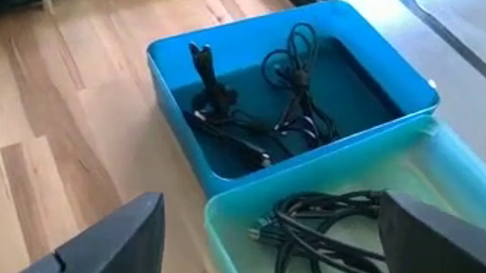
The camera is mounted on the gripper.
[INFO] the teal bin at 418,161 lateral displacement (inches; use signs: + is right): 7.0
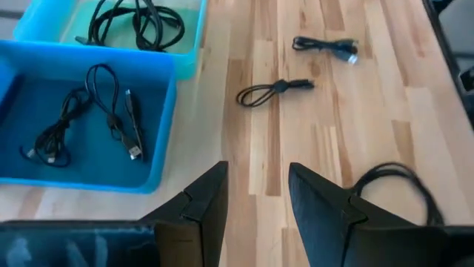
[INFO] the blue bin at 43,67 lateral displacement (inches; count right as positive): -12.0
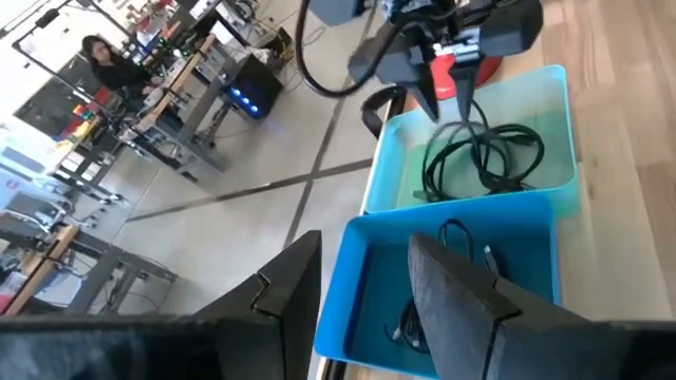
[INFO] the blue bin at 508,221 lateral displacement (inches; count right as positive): 7.0
